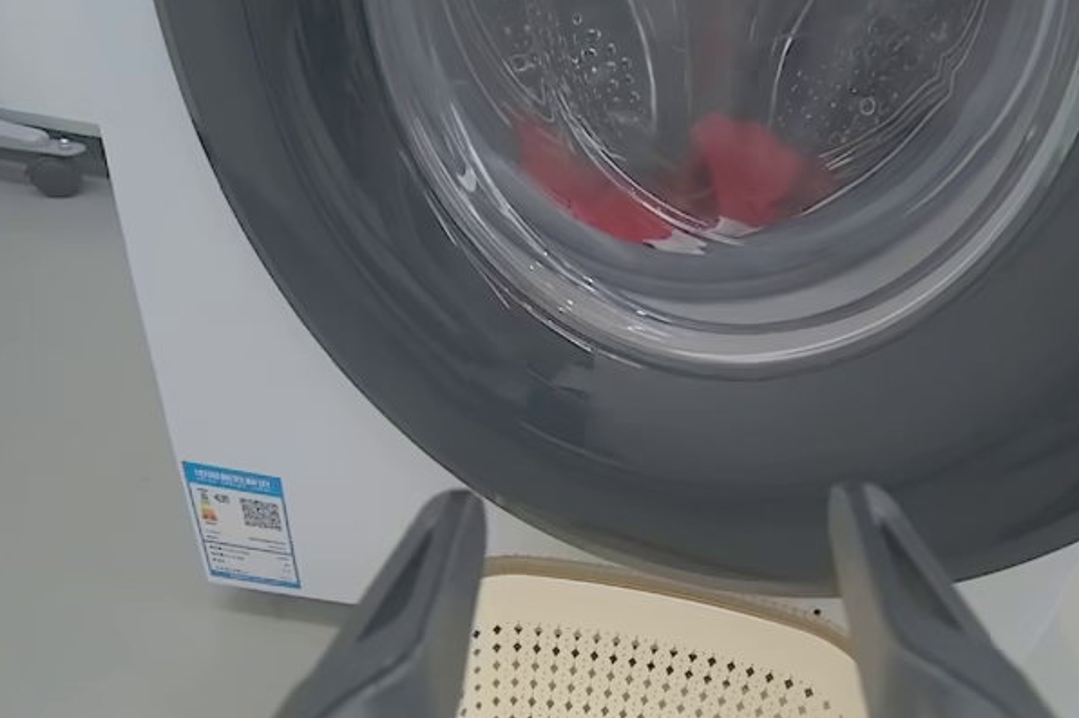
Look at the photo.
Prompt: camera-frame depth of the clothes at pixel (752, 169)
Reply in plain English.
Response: I'd say 0.487 m.

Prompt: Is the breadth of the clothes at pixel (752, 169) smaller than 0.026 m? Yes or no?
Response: no

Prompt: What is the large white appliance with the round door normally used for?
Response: Washing laundry

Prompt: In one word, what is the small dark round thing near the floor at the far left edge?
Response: Wheel

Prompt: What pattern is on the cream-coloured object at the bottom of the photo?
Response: Rows of small diamond-shaped holes

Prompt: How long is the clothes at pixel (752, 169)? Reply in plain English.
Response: Around 0.073 m long.

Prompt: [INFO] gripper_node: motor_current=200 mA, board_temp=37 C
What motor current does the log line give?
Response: The log line gives a motor current of 200 mA.

